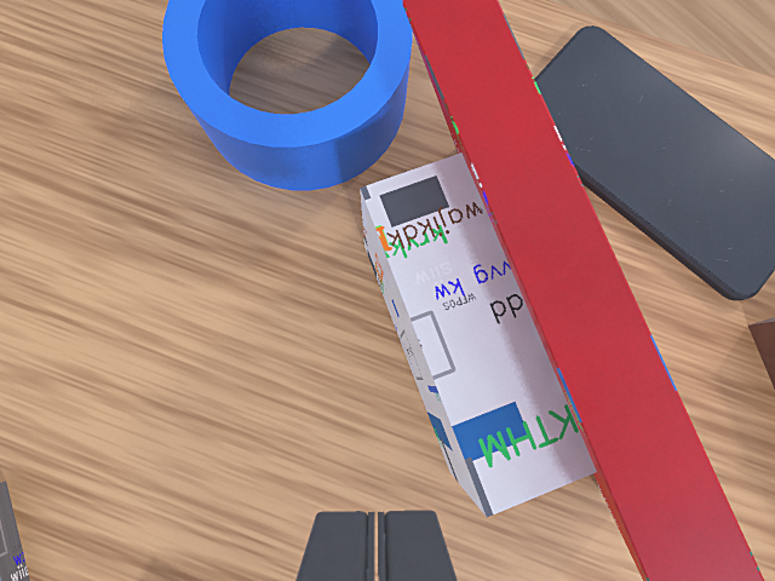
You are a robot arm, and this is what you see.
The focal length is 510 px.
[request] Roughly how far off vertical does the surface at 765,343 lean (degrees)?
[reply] 0
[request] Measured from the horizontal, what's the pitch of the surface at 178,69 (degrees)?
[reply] 0
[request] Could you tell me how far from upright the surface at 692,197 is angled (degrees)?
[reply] 90
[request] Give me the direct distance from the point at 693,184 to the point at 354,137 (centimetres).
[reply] 17
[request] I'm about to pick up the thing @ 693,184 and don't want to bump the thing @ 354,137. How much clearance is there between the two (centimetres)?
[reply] 5
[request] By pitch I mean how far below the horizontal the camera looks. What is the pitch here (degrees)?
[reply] 80
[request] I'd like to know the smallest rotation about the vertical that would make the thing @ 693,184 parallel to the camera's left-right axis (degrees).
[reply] 41
